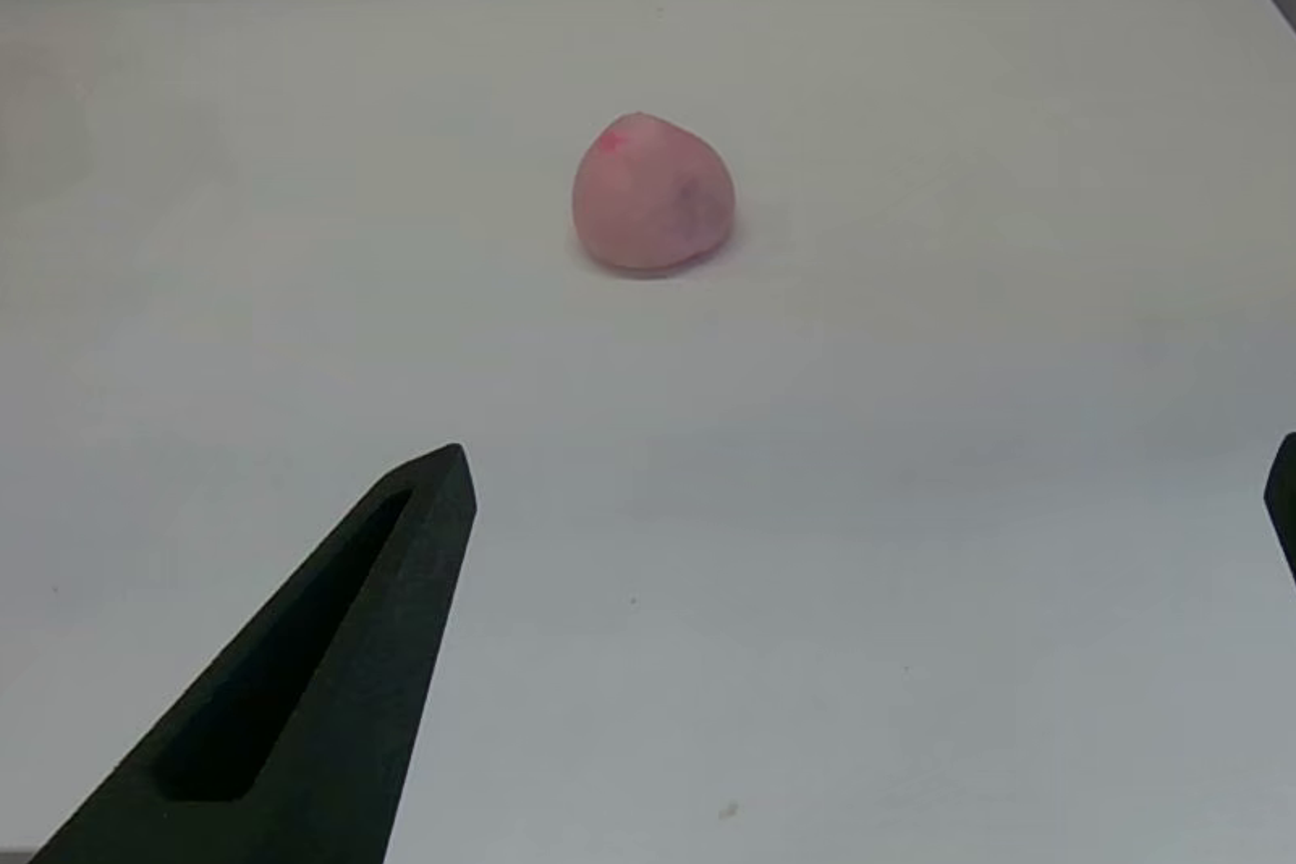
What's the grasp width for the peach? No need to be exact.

Approx. 7 cm

